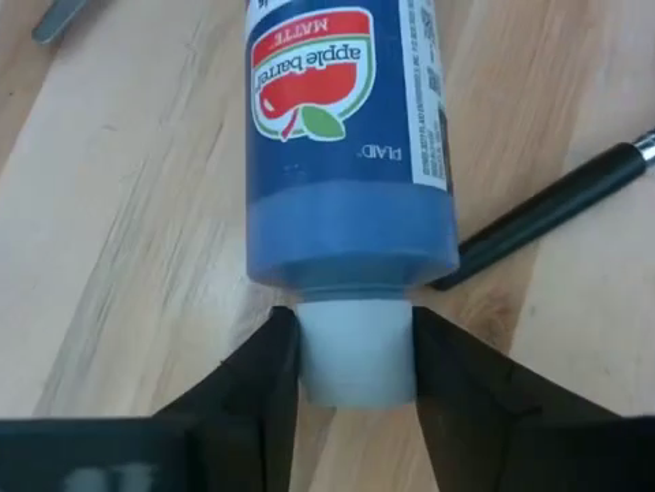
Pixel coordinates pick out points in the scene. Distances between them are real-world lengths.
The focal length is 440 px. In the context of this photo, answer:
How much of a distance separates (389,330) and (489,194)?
68 millimetres

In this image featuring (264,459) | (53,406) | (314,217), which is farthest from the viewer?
(53,406)

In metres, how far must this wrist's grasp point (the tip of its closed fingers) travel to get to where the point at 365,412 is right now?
0.034

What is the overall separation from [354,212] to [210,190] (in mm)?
72

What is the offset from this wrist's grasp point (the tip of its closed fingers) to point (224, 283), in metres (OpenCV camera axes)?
(-0.039, -0.008, 0.026)

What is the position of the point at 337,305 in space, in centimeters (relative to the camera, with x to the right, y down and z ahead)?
(0.2, 1.2, 9.2)

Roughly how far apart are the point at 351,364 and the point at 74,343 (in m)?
0.093

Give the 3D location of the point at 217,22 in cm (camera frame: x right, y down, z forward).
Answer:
(-3.8, -7.7, 15.1)

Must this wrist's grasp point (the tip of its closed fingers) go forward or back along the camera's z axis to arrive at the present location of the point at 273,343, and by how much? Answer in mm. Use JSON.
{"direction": "back", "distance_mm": 27}

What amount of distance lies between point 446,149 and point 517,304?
59 millimetres

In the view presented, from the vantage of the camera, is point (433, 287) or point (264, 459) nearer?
point (264, 459)

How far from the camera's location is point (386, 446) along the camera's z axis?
12.6cm

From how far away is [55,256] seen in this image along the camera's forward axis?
0.451ft

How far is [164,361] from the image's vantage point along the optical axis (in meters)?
0.131

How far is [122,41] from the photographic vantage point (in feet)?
0.494

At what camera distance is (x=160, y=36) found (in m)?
0.151

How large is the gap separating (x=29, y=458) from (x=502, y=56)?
16.1cm

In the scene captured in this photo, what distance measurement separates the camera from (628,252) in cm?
13.5

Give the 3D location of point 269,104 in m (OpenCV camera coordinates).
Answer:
(-0.012, -0.030, 0.094)

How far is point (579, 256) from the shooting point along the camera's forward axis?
0.135 m

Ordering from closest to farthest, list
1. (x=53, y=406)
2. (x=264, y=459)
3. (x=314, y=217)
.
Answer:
(x=264, y=459) < (x=314, y=217) < (x=53, y=406)

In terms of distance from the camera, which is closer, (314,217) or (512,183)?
(314,217)

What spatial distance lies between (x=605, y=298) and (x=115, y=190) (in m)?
0.156

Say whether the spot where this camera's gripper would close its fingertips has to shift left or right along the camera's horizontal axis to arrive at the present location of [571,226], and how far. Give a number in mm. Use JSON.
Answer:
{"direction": "right", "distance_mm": 67}

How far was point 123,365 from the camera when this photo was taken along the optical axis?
131mm

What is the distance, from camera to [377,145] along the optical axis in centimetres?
8.7
